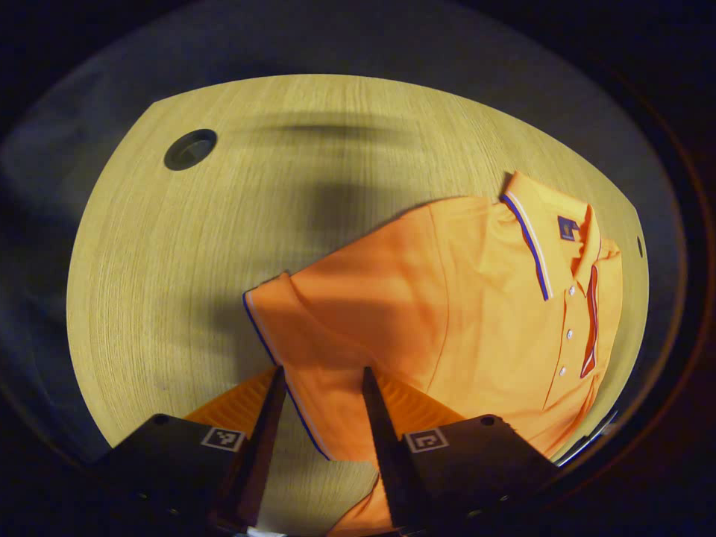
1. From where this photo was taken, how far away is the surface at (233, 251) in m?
0.150 metres.
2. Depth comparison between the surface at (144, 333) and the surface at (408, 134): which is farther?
The surface at (408, 134).
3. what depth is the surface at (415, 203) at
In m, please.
0.174 metres.
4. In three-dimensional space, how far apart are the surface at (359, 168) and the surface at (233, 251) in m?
0.119 metres.
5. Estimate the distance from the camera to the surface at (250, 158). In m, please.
0.164 metres.
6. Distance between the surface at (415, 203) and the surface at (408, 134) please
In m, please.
0.084 metres.
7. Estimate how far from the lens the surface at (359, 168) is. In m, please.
0.173 metres.
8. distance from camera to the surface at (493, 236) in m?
0.180 metres.
